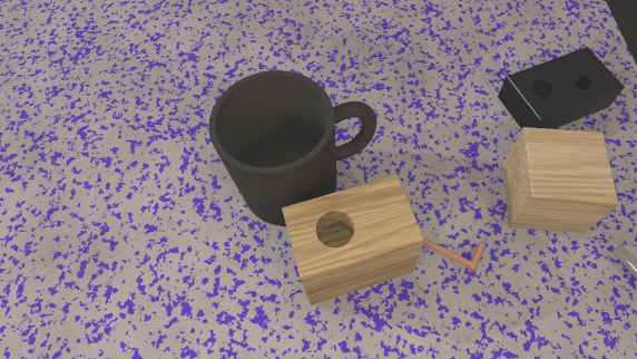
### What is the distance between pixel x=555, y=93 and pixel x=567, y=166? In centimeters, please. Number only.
8.0

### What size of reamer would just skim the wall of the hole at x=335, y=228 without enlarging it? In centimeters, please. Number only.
2.1

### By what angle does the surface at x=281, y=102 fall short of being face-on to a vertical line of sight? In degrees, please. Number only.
89

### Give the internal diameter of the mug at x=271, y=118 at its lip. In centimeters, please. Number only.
6.3

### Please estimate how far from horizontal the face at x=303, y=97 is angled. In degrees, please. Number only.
89

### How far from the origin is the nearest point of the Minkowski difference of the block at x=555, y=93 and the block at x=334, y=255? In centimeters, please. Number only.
12.2

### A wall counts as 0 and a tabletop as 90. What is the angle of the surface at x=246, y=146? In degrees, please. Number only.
1

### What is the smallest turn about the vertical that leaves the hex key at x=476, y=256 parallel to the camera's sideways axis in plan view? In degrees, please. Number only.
31

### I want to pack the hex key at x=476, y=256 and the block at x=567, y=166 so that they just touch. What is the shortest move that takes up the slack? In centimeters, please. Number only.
2.3

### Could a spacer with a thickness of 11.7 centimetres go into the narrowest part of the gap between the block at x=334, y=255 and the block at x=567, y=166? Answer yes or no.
No.

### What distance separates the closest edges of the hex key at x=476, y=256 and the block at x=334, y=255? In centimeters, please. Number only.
0.5

